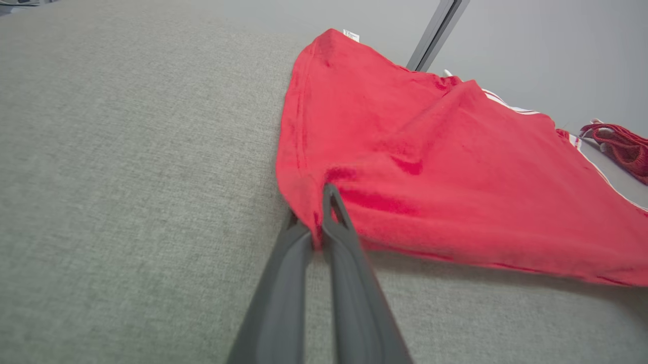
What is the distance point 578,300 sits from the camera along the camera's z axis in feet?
0.557

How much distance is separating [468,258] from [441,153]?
0.101 m

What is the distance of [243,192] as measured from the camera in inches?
5.75

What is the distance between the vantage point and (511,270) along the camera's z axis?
168 millimetres

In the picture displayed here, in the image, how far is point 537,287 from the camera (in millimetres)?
167

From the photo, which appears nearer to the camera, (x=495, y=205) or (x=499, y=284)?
(x=499, y=284)

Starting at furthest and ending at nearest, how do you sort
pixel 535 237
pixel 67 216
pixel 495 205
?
pixel 495 205 → pixel 535 237 → pixel 67 216

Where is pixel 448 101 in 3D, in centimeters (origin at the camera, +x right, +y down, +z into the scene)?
(13.8, -7.8, 27.3)

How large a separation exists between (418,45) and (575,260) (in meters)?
0.636

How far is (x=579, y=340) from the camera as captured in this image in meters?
0.150

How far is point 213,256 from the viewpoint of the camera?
0.396 ft

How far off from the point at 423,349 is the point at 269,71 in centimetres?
25.4

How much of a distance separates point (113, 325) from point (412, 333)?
0.448ft

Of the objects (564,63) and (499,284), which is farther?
(564,63)

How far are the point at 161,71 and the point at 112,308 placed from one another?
0.600 feet

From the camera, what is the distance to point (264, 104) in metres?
0.208

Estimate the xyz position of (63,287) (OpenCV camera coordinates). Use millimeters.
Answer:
(-109, 49, 97)

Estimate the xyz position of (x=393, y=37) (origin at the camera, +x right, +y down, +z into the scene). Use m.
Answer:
(0.183, -0.355, 0.646)

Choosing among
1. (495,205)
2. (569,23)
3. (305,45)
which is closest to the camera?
(495,205)

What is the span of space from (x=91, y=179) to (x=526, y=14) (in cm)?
86.8

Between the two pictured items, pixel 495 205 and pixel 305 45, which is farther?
pixel 305 45

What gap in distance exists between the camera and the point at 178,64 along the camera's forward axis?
0.217m

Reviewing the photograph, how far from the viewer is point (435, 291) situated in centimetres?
14.4
